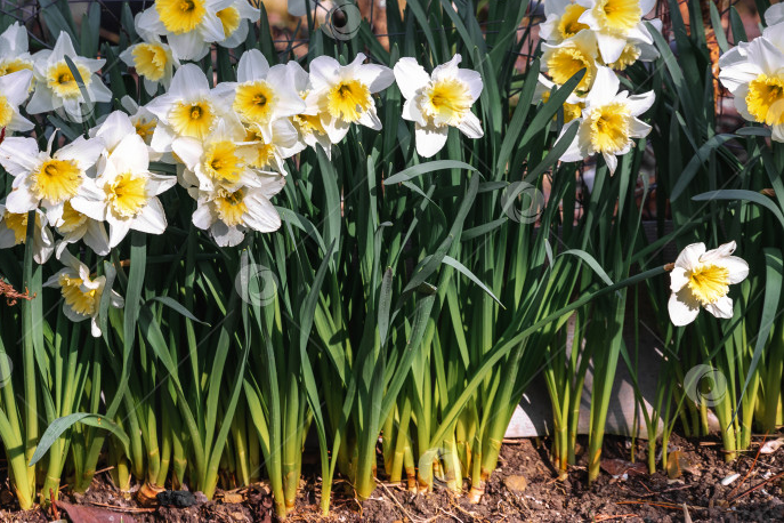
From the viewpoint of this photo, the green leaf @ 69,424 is 1.057 meters away.
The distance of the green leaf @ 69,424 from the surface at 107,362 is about 0.101 meters.
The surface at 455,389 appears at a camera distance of 1.159 meters.
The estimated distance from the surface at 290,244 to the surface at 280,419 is 0.161 meters.
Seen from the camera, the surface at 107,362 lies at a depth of 1.147 meters.
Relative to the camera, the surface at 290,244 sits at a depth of 1.092 meters.
